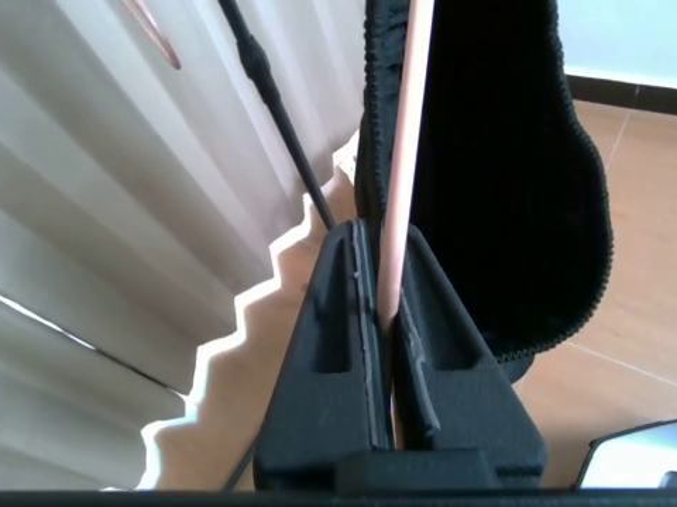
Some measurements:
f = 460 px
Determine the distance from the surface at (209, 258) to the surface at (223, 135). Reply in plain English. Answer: Estimated: 0.34 m.
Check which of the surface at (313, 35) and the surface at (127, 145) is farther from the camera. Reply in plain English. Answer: It would be the surface at (313, 35).
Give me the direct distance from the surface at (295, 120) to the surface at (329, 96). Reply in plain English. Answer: Close to 0.18 m.
